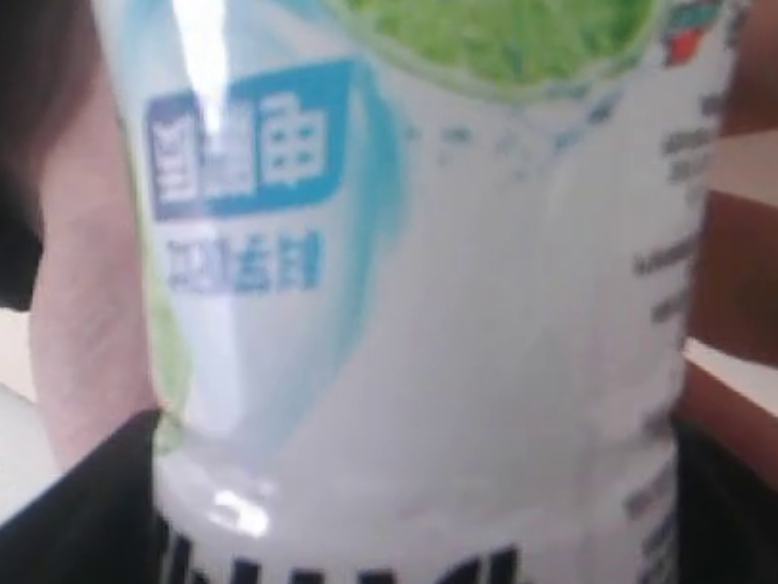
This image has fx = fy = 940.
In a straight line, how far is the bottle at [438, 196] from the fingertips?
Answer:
Distance is 55mm.
